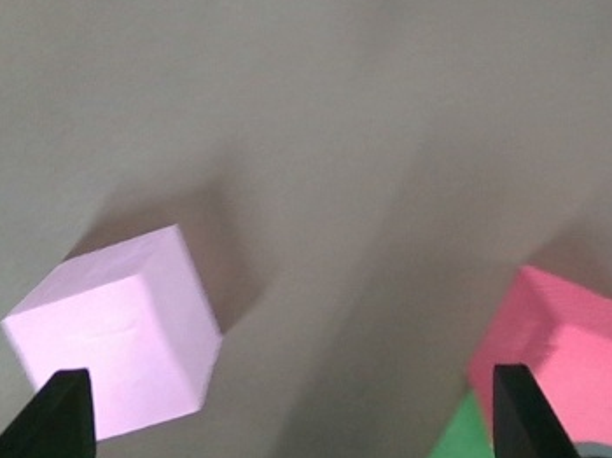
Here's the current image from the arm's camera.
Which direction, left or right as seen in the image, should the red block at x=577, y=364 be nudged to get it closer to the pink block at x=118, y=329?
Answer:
left
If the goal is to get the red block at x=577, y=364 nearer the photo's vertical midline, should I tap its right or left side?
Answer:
right
